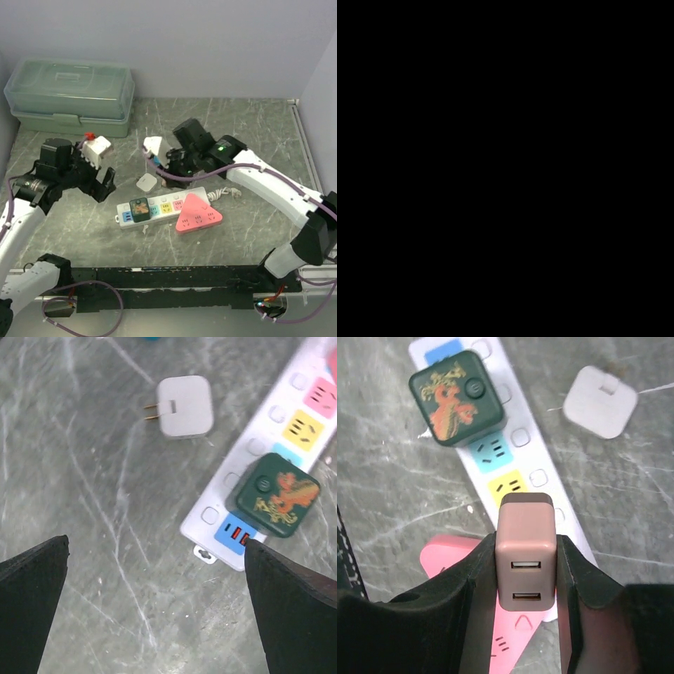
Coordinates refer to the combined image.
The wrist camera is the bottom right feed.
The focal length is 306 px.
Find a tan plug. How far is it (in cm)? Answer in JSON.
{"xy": [524, 537], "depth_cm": 12.6}
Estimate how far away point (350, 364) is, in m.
0.29
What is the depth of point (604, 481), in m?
0.33
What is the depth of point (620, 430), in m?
0.30
